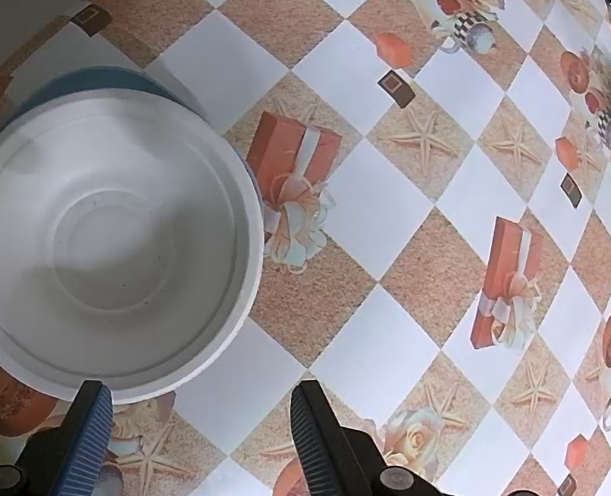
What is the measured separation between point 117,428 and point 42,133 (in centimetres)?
15.8

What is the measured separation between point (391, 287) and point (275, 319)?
0.243ft

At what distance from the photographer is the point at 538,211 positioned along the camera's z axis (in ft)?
1.042

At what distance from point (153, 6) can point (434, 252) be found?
0.236m

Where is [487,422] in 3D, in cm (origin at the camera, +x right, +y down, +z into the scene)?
(13.2, 11.6, 28.1)

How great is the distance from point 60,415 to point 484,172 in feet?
1.029

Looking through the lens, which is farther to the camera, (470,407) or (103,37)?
(470,407)

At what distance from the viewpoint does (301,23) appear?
27.9 centimetres

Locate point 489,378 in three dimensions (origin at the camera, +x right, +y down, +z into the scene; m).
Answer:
(0.130, 0.085, 0.286)

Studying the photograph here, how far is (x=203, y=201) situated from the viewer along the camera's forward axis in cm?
19.8

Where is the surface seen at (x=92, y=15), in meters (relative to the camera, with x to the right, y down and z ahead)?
(-0.125, -0.150, 0.235)

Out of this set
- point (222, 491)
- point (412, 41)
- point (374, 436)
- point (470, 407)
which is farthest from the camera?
point (412, 41)

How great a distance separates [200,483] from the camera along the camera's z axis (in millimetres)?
223

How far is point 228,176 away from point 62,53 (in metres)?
0.149

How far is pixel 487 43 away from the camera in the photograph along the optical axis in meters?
0.330

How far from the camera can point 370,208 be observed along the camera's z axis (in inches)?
10.79

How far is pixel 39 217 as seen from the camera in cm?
19.0

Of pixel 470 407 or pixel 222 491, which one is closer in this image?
pixel 222 491

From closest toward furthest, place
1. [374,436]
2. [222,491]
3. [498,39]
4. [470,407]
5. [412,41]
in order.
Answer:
[222,491] < [374,436] < [470,407] < [412,41] < [498,39]

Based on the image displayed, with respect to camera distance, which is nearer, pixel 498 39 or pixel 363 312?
pixel 363 312

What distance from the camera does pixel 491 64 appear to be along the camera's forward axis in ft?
1.073

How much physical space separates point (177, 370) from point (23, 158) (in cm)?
11.4

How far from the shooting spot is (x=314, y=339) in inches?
9.95
